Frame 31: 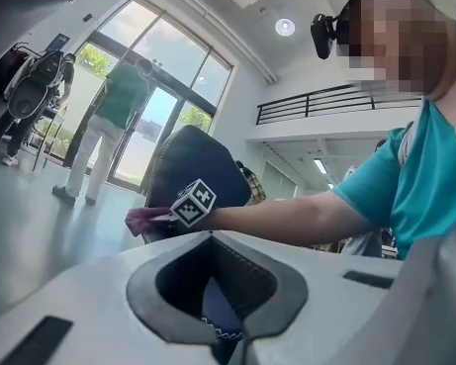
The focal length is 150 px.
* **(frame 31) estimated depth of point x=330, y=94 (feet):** 10
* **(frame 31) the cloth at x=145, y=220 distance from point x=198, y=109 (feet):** 12
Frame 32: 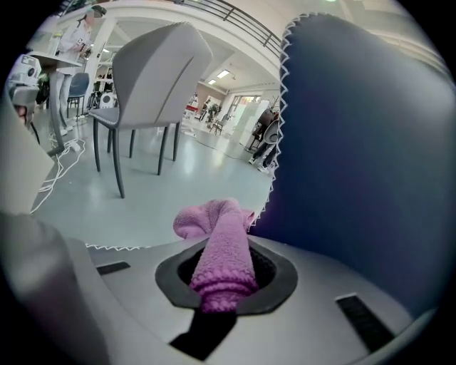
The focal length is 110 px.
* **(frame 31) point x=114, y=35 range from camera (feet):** 6
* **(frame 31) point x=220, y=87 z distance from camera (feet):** 12
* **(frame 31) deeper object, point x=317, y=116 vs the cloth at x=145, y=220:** point x=317, y=116
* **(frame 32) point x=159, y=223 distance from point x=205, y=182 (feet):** 2
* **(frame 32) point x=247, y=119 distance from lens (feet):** 12
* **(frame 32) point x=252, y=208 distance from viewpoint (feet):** 3
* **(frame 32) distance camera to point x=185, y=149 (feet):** 4
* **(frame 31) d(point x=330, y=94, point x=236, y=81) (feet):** 8
